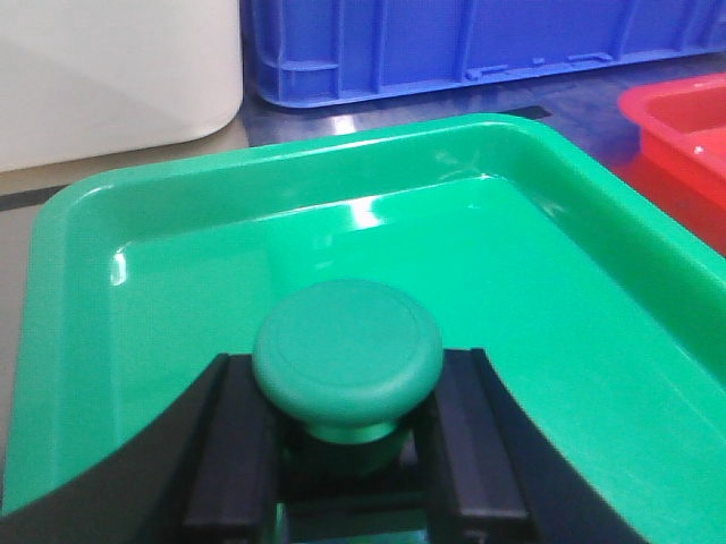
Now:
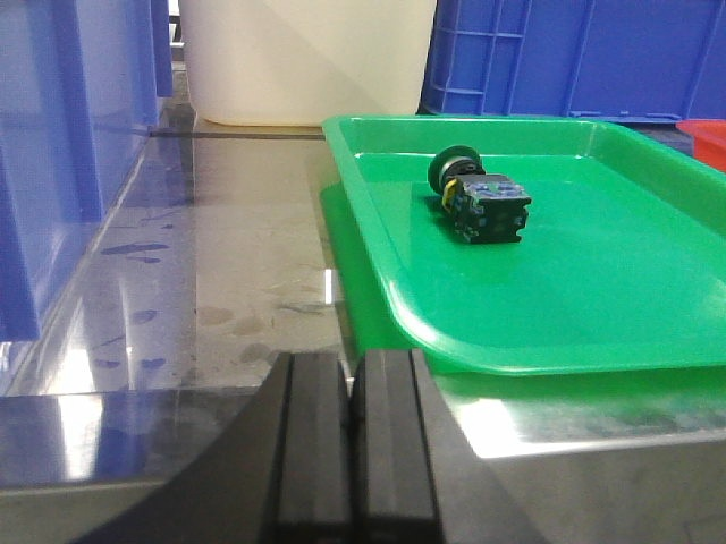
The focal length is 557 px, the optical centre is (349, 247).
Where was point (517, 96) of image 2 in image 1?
[390, 61]
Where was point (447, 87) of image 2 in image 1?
[282, 62]
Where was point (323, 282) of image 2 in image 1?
out of view
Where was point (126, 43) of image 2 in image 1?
out of view
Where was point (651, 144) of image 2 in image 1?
[597, 176]
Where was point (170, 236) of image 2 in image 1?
out of view
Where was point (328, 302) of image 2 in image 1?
out of view
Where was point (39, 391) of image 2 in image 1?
out of view
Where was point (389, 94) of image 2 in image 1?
[184, 97]
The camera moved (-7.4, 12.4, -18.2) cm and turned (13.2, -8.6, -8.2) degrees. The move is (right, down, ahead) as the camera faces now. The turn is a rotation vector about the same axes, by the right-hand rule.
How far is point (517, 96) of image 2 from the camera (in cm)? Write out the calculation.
Match in image 1: (390, 61)
Lens distortion: small
Without the rotation = (390, 61) rotated by (-13.2, 8.6, 8.2) degrees = (489, 206)
Disparity in y = 206 - 96 = 110 px
Pixels from centre = 206 - 247 = -41 px
Depth = (focal length * move down - pixels from centre * move ahead) / disparity = (557 * 12.4 - (-41) * (-18.2)) / 110 = (6906.8 - 746.2) / 110 = 6160.6 / 110 = 56.0 cm
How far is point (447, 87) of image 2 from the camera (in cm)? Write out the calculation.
Match in image 1: (282, 62)
Lens distortion: small
Without the rotation = (282, 62) rotated by (-13.2, 8.6, 8.2) degrees = (384, 195)
Disparity in y = 195 - 87 = 108 px
Pixels from centre = 195 - 247 = -52 px
Depth = (focal length * move down - pixels from centre * move ahead) / disparity = (557 * 12.4 - (-52) * (-18.2)) / 108 = (6906.8 - 946.4) / 108 = 5960.4 / 108 = 55.2 cm
